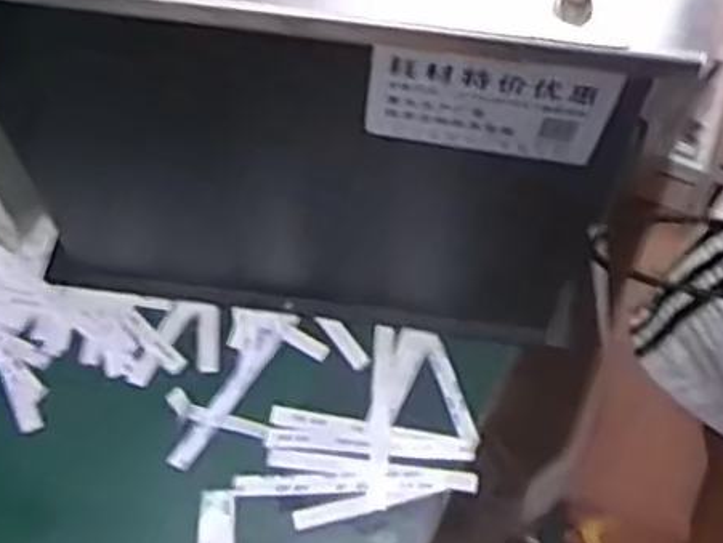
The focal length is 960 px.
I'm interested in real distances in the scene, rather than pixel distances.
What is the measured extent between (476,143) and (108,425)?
0.288m

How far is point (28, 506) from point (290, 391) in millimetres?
156

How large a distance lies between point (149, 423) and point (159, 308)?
0.074 m

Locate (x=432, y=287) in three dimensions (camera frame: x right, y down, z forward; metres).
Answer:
(0.045, 0.009, 0.612)

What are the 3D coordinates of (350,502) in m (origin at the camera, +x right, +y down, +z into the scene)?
(-0.005, 0.128, 0.554)

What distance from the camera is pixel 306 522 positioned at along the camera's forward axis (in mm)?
547

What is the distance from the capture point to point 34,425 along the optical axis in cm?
57.4

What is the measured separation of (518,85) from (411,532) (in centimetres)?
27.5

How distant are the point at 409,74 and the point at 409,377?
0.244 metres

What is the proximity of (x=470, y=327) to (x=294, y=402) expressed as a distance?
0.118 meters

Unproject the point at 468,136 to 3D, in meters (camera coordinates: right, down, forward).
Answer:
(0.048, -0.060, 0.423)

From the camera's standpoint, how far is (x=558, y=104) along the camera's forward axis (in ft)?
1.291

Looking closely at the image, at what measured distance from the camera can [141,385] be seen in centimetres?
58.7

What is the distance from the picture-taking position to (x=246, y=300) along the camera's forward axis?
0.613m

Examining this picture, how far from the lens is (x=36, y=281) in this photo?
0.621m

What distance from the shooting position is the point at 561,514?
131.9cm

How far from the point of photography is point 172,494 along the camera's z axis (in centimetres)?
55.3

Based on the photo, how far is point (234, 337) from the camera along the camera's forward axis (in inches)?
23.62
